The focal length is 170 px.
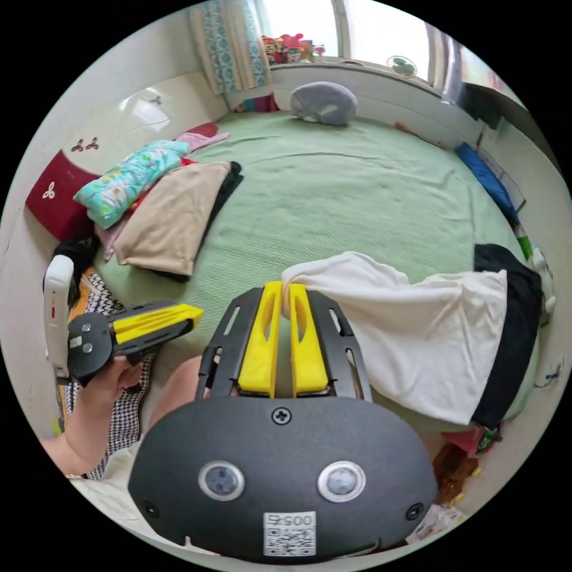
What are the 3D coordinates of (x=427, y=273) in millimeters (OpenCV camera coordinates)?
(282, -32, 264)

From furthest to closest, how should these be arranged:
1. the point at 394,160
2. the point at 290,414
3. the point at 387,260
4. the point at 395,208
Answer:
the point at 394,160 → the point at 395,208 → the point at 387,260 → the point at 290,414

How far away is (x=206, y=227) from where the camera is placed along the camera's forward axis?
0.35 metres

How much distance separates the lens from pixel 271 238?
1.116ft

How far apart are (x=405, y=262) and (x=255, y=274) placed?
0.986 feet

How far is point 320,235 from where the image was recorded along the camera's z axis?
1.087ft

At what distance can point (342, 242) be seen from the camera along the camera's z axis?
0.32 meters

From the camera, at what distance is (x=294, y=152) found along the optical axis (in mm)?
479

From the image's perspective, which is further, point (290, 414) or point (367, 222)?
point (367, 222)

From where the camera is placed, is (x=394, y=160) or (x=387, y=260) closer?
(x=387, y=260)

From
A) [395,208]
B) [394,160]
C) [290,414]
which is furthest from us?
[394,160]

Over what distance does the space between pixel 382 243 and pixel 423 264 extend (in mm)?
99

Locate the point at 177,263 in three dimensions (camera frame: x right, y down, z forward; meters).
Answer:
(-0.227, -0.055, 0.299)

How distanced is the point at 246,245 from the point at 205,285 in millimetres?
122

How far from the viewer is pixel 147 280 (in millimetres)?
347

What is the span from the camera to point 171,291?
12.93 inches

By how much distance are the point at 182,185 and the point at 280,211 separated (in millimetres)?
275

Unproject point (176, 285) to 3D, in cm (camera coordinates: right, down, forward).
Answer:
(-25.4, -1.1, 33.2)

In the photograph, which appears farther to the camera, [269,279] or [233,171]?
[233,171]

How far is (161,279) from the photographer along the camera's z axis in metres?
0.34

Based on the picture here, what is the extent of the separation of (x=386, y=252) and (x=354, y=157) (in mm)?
438

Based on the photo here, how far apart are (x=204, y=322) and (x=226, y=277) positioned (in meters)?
0.10

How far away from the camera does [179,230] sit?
1.022 feet
